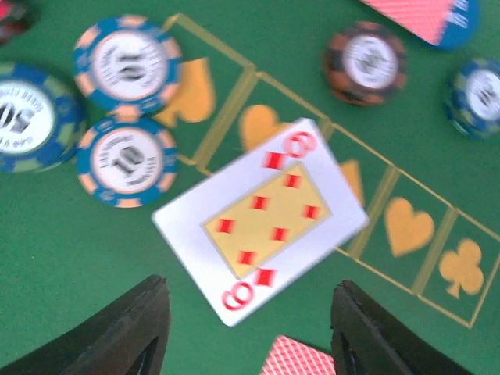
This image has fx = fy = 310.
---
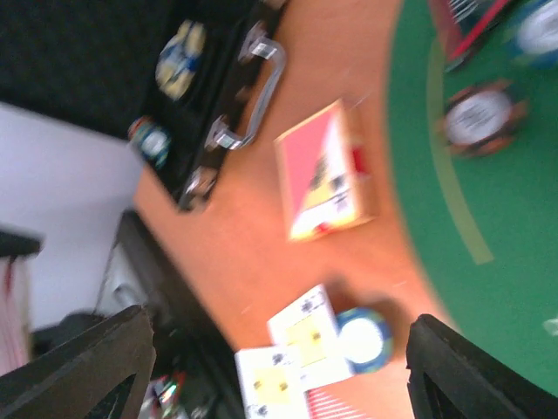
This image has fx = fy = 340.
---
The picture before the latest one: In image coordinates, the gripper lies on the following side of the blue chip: right.
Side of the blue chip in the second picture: right.
